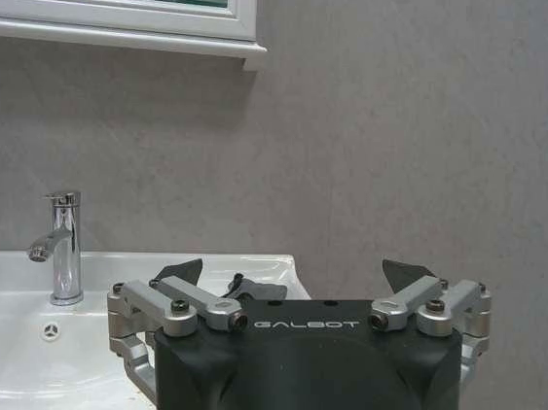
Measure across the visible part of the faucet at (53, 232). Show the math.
Actual span ≈ 18.9 cm
Edge pixels: (53, 193), (55, 304)
Span in pixels = √((55 − 53)² + (304 − 193)²) = 111 px
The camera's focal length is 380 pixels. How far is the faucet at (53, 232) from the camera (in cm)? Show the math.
Distance from the camera = focal length × actual span / span in pixels = 380 × 18.9 / 111 = 64.7 cm
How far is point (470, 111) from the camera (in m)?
0.806
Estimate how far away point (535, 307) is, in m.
0.849
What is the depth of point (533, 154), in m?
0.830
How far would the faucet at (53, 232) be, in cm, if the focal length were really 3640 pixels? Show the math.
Distance from the camera = focal length × actual span / span in pixels = 3640 × 18.9 / 111 = 619.8 cm
